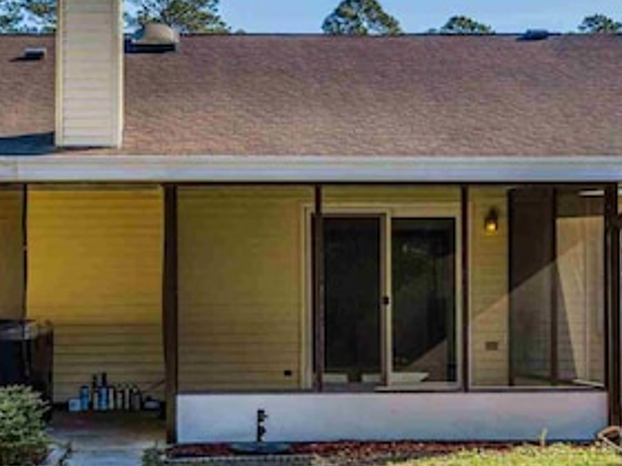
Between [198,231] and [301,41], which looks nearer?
[198,231]

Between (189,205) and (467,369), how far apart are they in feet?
10.9

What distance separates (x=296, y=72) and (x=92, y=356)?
4.34 meters

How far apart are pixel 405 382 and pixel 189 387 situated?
2108 millimetres

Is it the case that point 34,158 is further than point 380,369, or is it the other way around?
point 380,369

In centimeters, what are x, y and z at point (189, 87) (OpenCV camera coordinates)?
(-143, -169, 1082)

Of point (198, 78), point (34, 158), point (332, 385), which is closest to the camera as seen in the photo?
point (34, 158)

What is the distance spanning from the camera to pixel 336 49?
12632 millimetres

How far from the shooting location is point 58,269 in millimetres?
10013

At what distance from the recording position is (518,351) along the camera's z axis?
8.55 metres

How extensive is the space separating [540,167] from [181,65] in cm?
544

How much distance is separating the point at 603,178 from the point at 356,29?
26177 mm

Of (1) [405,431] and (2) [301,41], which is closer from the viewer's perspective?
(1) [405,431]

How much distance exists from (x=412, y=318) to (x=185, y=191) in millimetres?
2592

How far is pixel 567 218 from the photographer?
28.9ft

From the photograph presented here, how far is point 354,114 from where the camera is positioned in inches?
395

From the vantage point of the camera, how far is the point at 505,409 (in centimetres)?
816

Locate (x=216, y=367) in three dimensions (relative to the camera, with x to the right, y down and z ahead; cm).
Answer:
(-96, 136, 914)

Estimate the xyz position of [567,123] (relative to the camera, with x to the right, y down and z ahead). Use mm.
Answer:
(2738, -1161, 10387)

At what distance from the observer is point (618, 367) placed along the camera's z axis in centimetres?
815

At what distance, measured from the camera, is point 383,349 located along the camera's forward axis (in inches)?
333

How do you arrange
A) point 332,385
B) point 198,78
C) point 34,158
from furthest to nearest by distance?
point 198,78, point 332,385, point 34,158

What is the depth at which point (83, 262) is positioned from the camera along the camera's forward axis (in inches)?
397
